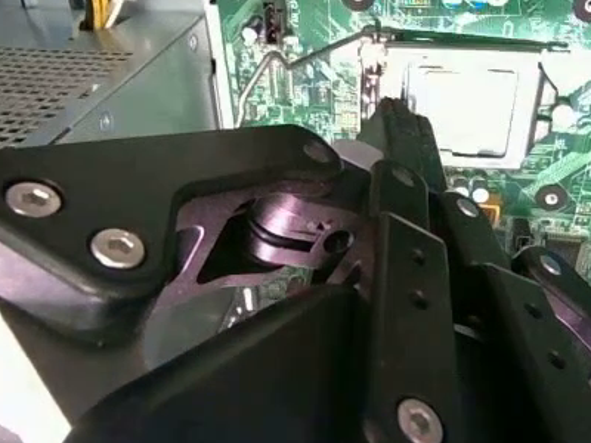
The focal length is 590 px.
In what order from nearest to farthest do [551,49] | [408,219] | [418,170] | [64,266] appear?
[64,266], [408,219], [418,170], [551,49]

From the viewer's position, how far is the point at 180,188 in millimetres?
88

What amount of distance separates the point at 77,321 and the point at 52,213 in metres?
0.01

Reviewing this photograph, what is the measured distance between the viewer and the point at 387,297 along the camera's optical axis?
3.18 inches

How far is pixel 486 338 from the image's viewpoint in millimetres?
92

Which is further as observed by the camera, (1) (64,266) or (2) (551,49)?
(2) (551,49)

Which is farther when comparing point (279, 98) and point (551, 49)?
point (279, 98)

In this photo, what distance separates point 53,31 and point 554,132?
0.595ft

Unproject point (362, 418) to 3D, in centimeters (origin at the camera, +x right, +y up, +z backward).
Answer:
(0.7, -2.1, -6.3)

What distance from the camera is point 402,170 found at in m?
0.12

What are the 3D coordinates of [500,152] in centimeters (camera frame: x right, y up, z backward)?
(7.5, 2.5, -20.6)

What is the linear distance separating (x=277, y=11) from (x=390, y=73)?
44 millimetres

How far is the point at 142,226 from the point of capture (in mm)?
78

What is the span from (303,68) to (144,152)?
130 mm

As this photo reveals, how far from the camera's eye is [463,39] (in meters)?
0.19

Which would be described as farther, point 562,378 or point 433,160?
point 433,160

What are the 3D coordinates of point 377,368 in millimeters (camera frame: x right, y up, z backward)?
(10, -17, -69)

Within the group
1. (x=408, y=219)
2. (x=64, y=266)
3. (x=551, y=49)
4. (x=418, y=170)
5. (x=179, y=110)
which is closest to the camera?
(x=64, y=266)

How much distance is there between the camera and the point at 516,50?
184mm

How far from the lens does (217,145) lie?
0.333ft

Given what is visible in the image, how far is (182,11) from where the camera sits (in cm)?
21.8

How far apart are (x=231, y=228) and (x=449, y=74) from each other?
11.3cm
